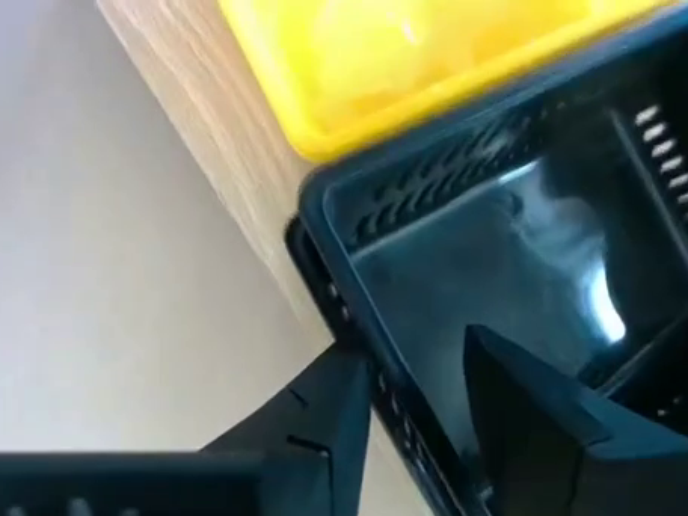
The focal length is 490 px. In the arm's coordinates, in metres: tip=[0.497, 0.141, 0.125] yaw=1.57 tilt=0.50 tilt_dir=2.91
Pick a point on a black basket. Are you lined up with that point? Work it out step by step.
Black basket: pixel (613, 216)
Spot straight below the gripper: (393, 344)
Gap right in the picture: about 0.090 m
Gap up in the picture: about 0.050 m
Picture right, in the arm's axes = (cos(yaw), sin(yaw)) = (cos(1.57), sin(1.57)) = (0.001, 1.000)
Picture up, in the arm's axes = (-sin(yaw), cos(yaw)) = (-1.000, 0.001)
Move = gap right * picture right + gap up * picture up = 0.090 * (0.001, 1.000) + 0.050 * (-1.000, 0.001) = (-0.050, 0.090) m
Target = tip + move = (0.497, 0.141) + (-0.050, 0.090) = (0.447, 0.231) m
Length of the move = sqrt((-0.050)^2 + 0.090^2) = 0.103 m
Lined up (within 0.02 m)? 0.103 >= 0.02, so no
